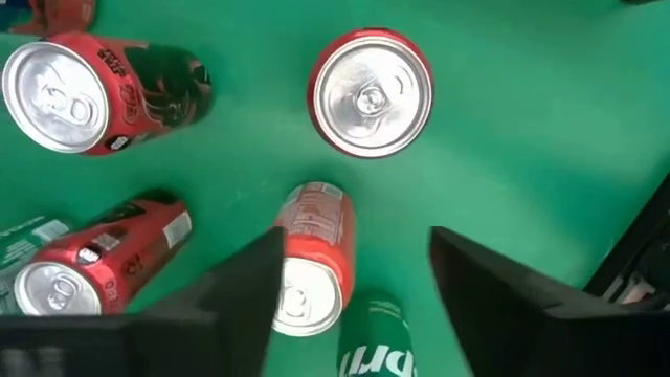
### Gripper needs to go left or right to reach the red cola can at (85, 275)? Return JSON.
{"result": "left"}

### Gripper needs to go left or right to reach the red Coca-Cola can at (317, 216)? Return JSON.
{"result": "left"}

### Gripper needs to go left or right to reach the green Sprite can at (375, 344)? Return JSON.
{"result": "right"}

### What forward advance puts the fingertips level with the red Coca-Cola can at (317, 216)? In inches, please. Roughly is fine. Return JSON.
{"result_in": 4}

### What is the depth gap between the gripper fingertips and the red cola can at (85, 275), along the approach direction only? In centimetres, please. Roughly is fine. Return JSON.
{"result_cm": 8}

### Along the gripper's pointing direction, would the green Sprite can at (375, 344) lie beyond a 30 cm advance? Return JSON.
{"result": false}

